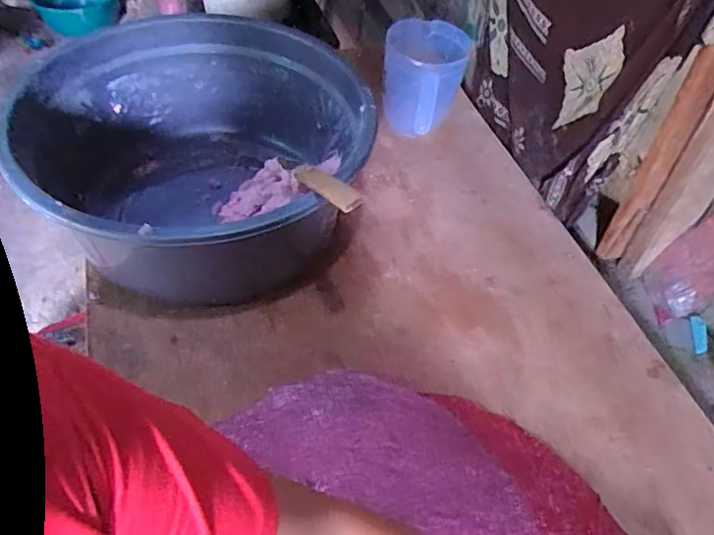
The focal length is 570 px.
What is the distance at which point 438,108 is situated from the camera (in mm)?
846

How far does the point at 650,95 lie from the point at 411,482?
20.01 inches

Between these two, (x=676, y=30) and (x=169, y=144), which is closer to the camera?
(x=676, y=30)

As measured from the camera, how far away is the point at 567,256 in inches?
30.30

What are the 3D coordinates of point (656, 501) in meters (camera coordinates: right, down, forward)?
(0.298, 0.233, 0.567)

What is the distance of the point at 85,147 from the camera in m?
0.74

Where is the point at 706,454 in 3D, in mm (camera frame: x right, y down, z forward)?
(366, 196, 598)

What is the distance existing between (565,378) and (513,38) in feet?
1.77

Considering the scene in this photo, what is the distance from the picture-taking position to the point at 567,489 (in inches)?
21.77

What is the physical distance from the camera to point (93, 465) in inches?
9.46

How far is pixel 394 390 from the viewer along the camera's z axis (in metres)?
0.60

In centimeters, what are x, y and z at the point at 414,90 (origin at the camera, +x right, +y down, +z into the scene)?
(8.4, -25.8, 83.2)

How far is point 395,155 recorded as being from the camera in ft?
2.91

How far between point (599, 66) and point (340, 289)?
1.412ft

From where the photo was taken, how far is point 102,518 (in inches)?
9.54

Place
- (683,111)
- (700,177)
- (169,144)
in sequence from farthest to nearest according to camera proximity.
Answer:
1. (169,144)
2. (700,177)
3. (683,111)

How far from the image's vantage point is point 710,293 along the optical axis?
0.80m

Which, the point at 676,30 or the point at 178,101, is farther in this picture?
the point at 178,101

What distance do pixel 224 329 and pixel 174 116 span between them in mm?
358

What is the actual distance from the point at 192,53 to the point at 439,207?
1.342 feet

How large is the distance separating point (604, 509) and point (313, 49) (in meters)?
0.63

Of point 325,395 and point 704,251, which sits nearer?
point 325,395

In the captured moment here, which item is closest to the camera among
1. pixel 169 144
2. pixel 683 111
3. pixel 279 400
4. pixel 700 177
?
pixel 279 400
